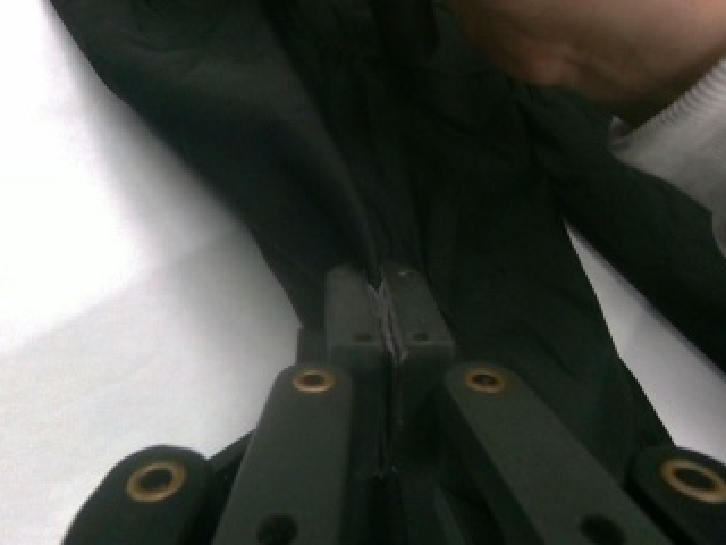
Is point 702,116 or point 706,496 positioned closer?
point 706,496

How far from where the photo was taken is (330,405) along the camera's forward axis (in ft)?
0.22

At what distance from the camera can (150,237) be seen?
0.463 ft

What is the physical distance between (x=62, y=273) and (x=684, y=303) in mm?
272

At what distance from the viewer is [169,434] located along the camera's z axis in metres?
0.12

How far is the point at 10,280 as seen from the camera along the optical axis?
118 mm

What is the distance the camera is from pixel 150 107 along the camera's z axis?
14.0 cm

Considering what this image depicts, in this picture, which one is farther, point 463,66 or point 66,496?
point 463,66

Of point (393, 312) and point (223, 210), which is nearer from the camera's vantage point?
point (393, 312)

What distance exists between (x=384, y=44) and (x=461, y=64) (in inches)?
1.64

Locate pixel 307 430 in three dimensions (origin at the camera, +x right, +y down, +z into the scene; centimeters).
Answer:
(-0.7, 2.0, 6.1)

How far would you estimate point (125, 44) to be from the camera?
5.75 inches

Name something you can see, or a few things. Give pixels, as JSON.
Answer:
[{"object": "pale sleeve", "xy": [715, 126]}, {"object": "black cloth", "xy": [454, 171]}]

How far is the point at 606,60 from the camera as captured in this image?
152 mm

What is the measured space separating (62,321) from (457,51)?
0.664 feet

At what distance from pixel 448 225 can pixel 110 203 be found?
0.12m

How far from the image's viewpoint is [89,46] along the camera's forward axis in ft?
0.49

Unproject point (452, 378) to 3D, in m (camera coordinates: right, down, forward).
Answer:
(0.013, 0.016, 0.074)
